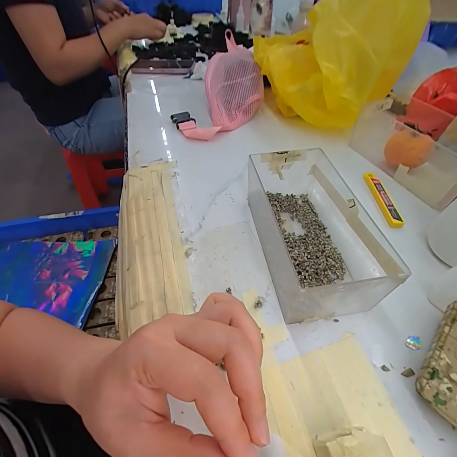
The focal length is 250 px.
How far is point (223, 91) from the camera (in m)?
0.48
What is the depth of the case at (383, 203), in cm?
34.4
